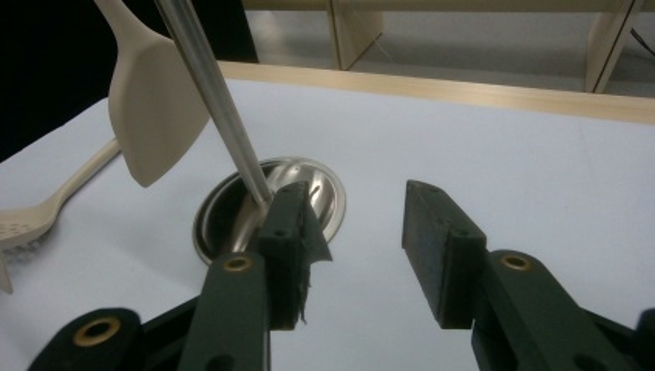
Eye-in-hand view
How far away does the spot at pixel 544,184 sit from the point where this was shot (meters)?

Somewhere near 0.292 meters.

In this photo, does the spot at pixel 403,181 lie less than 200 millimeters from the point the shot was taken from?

No

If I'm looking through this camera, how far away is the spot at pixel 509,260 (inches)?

Approximately 2.7 inches.

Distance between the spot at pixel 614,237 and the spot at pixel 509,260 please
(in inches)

The distance is about 9.9 inches.

